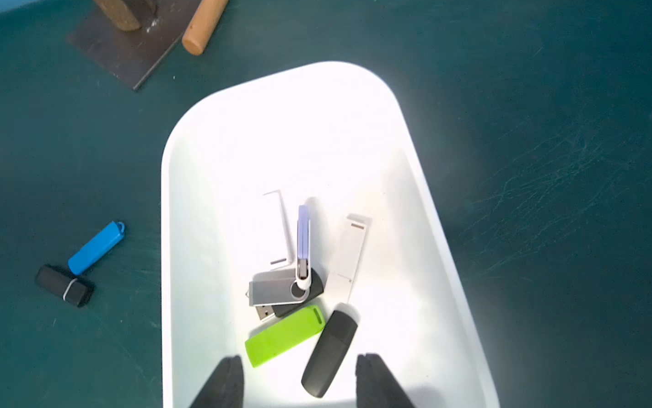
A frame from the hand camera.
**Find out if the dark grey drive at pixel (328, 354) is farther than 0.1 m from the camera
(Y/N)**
Y

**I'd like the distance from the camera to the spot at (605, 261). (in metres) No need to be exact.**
around 0.23 m

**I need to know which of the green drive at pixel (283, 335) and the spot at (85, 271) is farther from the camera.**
the spot at (85, 271)

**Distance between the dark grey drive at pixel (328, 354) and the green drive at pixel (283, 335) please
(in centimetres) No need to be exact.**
around 3 cm

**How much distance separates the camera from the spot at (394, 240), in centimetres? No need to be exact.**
around 24 cm

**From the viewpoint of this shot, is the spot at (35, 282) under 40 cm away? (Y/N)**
Y

